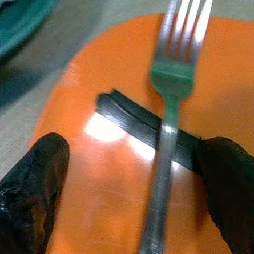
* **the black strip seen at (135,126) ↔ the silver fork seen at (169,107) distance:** 2 cm.
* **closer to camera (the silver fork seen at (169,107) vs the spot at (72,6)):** The silver fork seen at (169,107).
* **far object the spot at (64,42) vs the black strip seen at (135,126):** The spot at (64,42).
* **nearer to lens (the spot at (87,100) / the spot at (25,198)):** The spot at (25,198).
